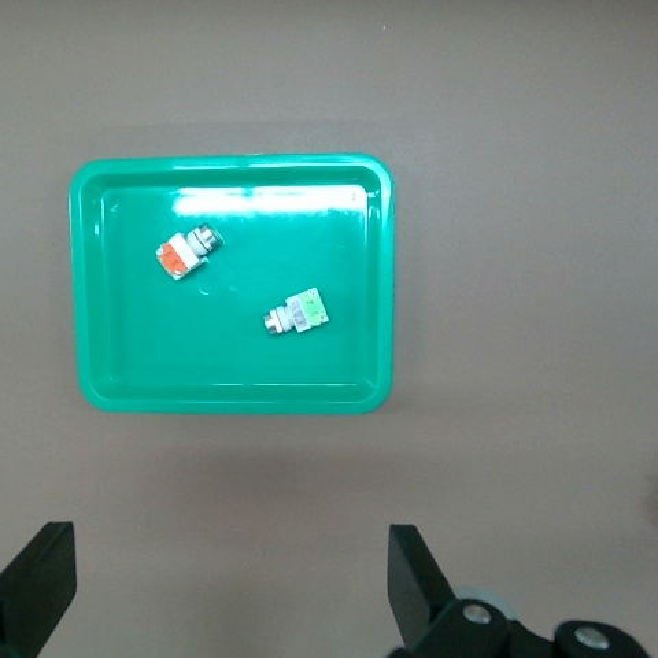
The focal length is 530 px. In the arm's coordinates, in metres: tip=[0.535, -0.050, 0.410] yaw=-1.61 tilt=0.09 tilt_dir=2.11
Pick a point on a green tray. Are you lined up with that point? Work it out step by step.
Green tray: at (185, 346)
Going straight down, the gripper lands at: (288, 338)
Error right in the image ≈ -0.114 m
Error up in the image ≈ -0.007 m
Image right, in the arm's axes = (cos(yaw), sin(yaw)) = (cos(-1.61), sin(-1.61)) = (-0.039, -0.999)
Image up, in the arm's axes = (-sin(yaw), cos(yaw)) = (0.999, -0.039)
Move = error right * image right + error up * image up = -0.114 * (-0.039, -0.999) + (-0.007) * (0.999, -0.039) = (-0.003, 0.114) m
New position = tip + move = (0.535, -0.050) + (-0.003, 0.114) = (0.532, 0.064) m
Length of the move = sqrt((-0.003)^2 + 0.114^2) = 0.114 m
Lined up (within 0.02 m)? 0.114 >= 0.02, so no
